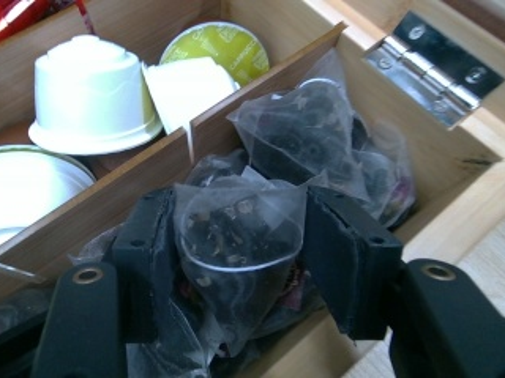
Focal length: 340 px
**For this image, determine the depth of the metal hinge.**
11.6 centimetres

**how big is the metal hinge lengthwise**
3.7 centimetres

